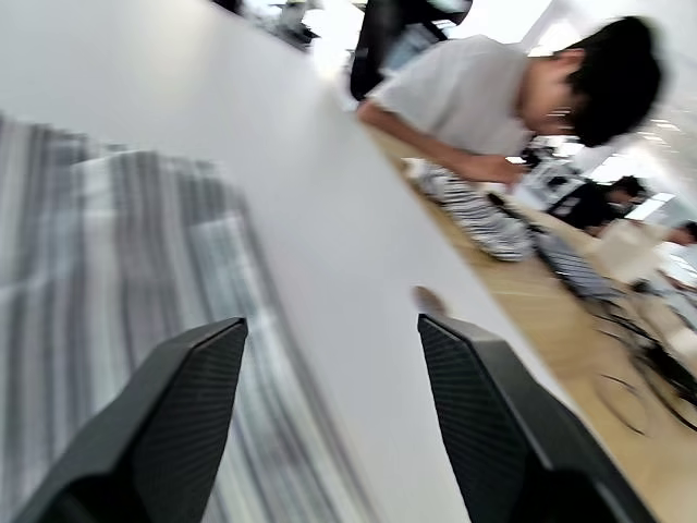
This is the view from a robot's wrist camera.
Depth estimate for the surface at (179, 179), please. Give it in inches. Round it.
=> 9 in
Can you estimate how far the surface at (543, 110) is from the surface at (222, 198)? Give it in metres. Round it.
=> 0.81 m
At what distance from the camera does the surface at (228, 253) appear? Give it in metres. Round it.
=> 0.21 m
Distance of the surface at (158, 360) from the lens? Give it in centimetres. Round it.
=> 7 cm
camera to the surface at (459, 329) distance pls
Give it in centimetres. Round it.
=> 8 cm
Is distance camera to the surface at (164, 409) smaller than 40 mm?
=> No
